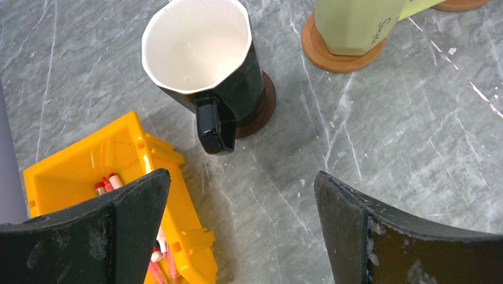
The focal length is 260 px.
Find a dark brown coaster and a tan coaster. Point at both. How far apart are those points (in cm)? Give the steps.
Dark brown coaster: pixel (254, 122), depth ≈ 27.4 cm
Tan coaster: pixel (334, 63), depth ≈ 27.5 cm
Offset in the image plane ≈ 10.8 cm
Depth offset = 27.5 − 27.4 = 0.1 cm
Distance = √(offset in the image plane² + depth offset²) = √(10.8² + 0.1²) = 10.8 cm
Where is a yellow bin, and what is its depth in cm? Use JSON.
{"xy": [119, 150], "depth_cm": 25.4}
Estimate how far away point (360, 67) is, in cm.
27.0
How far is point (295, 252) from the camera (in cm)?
24.3
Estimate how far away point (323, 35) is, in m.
0.248
